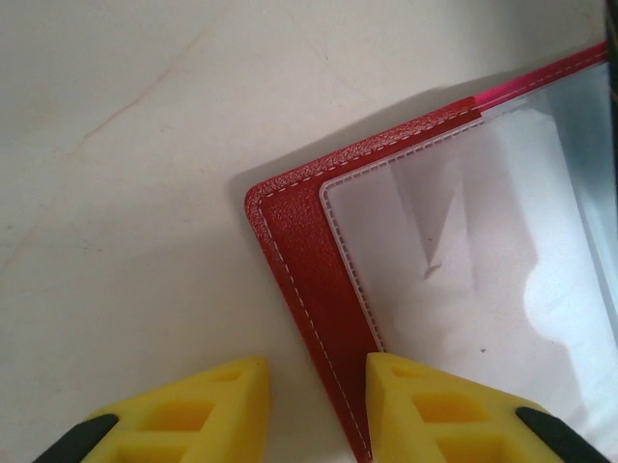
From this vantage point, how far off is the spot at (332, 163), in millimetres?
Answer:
90mm
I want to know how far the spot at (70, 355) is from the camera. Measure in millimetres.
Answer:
85mm
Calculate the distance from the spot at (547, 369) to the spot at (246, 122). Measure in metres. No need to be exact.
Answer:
0.10m
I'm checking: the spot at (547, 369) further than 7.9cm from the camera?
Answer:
yes
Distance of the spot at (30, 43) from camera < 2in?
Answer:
no
